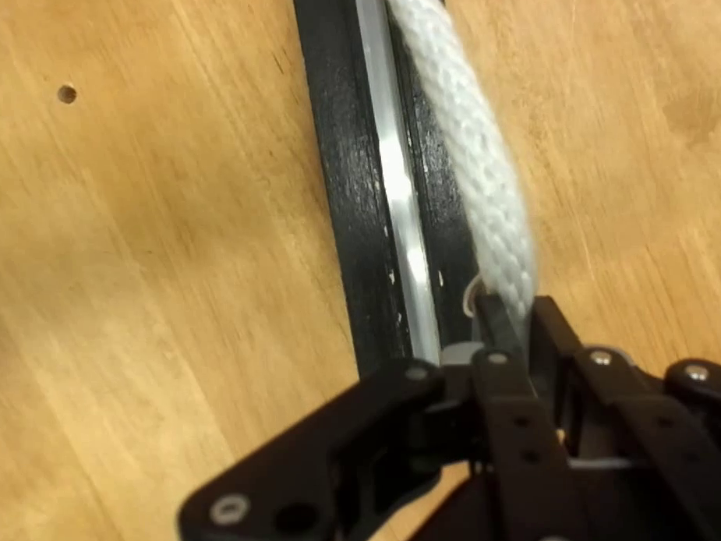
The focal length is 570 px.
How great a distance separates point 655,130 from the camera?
31.3 cm

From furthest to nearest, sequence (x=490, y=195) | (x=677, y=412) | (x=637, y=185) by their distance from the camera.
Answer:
1. (x=637, y=185)
2. (x=490, y=195)
3. (x=677, y=412)

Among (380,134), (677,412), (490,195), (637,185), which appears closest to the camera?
(677,412)

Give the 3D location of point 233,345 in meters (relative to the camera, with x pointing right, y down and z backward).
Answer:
(-0.071, 0.042, -0.330)

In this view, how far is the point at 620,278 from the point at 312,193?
0.603 ft

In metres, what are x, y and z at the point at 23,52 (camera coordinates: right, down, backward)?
(-0.174, -0.113, -0.317)

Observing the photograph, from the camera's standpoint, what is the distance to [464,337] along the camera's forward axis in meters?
0.266

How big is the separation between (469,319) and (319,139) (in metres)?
0.108

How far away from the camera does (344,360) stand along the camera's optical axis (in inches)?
13.01

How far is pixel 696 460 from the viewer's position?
83 millimetres

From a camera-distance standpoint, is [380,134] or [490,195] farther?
[380,134]

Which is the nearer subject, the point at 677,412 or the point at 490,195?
the point at 677,412

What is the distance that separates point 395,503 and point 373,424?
0.91 inches

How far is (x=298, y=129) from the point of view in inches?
12.54

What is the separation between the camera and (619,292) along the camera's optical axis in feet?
1.052

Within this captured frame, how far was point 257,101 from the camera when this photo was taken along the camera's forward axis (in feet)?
1.042

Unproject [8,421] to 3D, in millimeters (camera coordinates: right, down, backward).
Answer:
(-192, 83, -334)

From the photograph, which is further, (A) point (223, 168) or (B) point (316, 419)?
(A) point (223, 168)

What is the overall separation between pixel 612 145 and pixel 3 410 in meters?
0.369

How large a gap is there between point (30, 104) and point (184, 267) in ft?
0.376

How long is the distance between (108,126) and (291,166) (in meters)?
0.098

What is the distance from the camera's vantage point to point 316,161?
32.0 cm

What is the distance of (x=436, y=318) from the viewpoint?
267 millimetres
